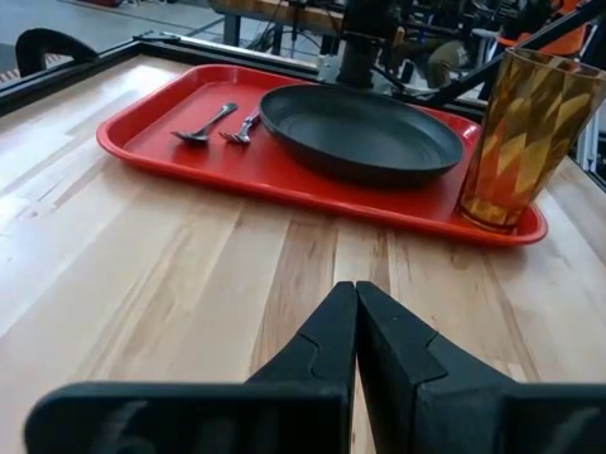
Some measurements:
What distance is the spot at x=558, y=90 from the camera at, in centimetres?
31.5 cm.

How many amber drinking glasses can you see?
There is one amber glass.

Camera distance of the spot at x=307, y=278, in centimetres?
30.8 cm.

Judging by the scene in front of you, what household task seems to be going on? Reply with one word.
Tableware

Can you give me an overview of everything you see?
My gripper's dark fingers are pointing over a light wooden tabletop. Ahead is a red tray holding a fork, a spoon, a dark round plate and a patterned amber glass. Behind the table is a cluttered room with some equipment and furniture.

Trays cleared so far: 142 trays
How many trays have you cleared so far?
142 trays

Which has the larger depth value, the grey spoon near x=201, y=135 or the spot at x=100, y=233?
The grey spoon near x=201, y=135.

